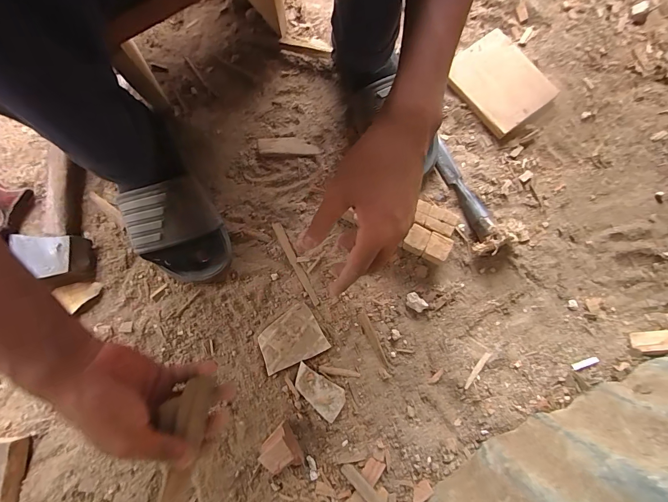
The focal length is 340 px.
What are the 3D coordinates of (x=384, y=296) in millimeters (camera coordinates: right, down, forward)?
(69, 63, 467)

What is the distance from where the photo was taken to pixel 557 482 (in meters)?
0.323

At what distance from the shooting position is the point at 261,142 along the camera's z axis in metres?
0.499

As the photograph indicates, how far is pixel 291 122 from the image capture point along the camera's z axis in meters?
0.502

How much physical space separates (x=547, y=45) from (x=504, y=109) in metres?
0.135

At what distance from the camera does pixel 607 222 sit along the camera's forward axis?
48.3 cm

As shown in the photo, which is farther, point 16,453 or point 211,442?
point 16,453

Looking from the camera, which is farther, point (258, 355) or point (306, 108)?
point (306, 108)

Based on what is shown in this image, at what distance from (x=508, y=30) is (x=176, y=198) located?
0.559 meters

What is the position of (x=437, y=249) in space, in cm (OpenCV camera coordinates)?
(13.3, -0.1, 43.3)

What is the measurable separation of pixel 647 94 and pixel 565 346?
15.56 inches

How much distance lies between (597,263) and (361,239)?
0.414 m

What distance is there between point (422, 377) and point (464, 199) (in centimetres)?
24.8

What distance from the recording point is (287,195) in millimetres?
496

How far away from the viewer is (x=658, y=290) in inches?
18.30

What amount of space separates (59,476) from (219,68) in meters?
0.592

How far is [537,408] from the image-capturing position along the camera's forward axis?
1.378ft

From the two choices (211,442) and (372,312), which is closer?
(211,442)

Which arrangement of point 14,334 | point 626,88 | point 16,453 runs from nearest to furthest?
point 14,334, point 16,453, point 626,88

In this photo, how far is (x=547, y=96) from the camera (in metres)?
0.497

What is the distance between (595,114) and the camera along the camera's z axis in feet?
1.632

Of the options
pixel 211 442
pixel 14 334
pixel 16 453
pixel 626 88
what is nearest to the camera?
pixel 14 334

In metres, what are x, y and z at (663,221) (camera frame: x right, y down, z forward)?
(0.461, -0.041, 0.473)
